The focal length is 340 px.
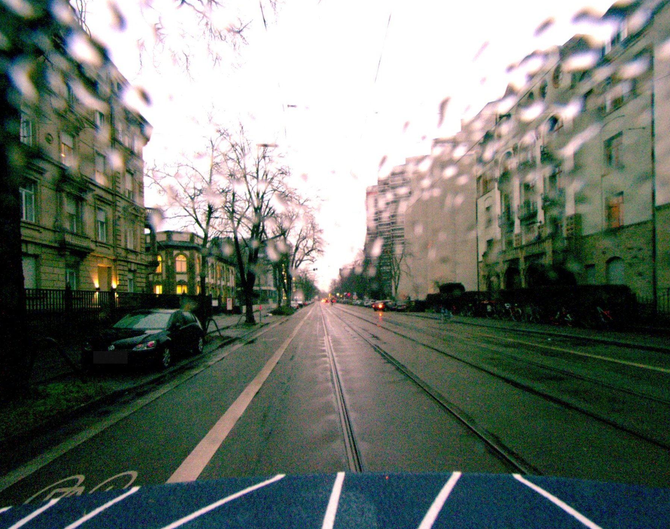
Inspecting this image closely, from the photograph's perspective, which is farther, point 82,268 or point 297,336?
point 82,268

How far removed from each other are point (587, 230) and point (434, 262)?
29.9 meters

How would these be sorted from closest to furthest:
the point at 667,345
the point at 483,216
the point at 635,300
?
1. the point at 667,345
2. the point at 635,300
3. the point at 483,216

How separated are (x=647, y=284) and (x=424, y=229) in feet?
159

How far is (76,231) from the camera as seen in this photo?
2146 cm

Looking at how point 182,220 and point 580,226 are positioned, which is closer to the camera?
point 182,220

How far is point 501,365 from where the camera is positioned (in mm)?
7865

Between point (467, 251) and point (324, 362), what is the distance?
38.8 meters

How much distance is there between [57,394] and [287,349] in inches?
259

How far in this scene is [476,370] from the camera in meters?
7.38

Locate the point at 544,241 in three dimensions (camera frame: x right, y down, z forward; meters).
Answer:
(14.22, -1.51, 23.32)

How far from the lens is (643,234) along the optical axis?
60.3 ft

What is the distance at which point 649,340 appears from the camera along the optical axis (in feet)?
35.6

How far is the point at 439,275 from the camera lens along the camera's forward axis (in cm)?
5159

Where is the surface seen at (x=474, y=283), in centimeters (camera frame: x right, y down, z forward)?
(1758, 247, 4279)

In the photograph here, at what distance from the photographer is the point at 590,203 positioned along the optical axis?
72.6 ft

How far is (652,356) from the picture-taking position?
8.92 m

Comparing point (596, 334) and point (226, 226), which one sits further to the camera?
point (226, 226)

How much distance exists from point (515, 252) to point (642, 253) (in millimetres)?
8778

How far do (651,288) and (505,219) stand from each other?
15017 mm

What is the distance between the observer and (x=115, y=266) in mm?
24850

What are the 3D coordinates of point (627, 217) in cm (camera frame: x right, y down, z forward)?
(1641, -255, 1936)

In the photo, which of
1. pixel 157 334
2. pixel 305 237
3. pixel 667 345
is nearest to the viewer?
pixel 157 334
